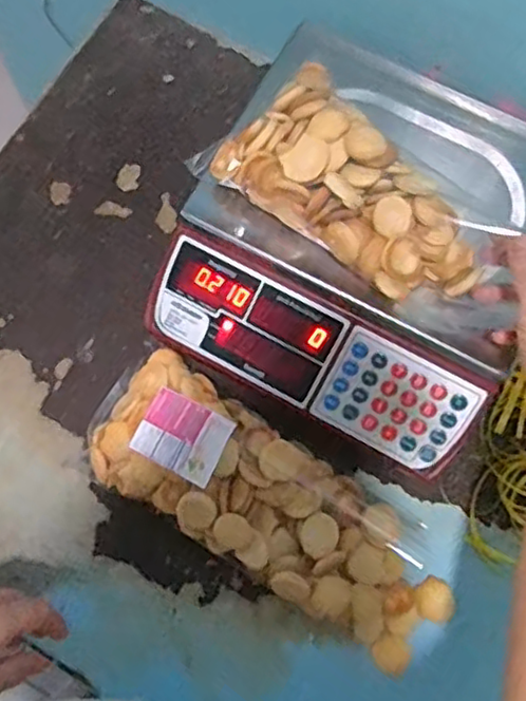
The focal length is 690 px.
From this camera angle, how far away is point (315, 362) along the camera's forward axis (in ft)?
1.924

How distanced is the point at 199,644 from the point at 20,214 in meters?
0.433

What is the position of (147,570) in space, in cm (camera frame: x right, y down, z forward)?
(-9.9, 18.8, 59.5)

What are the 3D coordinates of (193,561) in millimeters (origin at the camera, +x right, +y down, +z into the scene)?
(-60, 180, 600)

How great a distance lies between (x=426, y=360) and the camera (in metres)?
0.570

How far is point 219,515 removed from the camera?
0.565 m

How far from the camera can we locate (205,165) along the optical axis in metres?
0.557

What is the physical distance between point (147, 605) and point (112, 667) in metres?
0.053

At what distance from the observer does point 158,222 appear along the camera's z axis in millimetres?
676

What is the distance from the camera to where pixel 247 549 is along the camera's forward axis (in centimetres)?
56.6

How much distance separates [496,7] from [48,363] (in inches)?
28.60

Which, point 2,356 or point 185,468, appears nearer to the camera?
point 185,468

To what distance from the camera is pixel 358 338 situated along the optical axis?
1.885ft

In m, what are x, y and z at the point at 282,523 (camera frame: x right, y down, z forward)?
(0.015, 0.139, 0.568)

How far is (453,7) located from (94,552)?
811mm

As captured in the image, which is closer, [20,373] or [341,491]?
[341,491]

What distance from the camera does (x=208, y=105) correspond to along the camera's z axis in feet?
2.337

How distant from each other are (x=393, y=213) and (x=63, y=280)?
0.333 meters

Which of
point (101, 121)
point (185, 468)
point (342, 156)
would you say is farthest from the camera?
point (101, 121)

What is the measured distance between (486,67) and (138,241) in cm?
56.5

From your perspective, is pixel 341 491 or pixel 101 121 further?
pixel 101 121

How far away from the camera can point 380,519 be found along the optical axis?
577 millimetres

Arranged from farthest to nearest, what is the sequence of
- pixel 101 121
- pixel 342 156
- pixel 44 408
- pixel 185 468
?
pixel 101 121, pixel 44 408, pixel 185 468, pixel 342 156
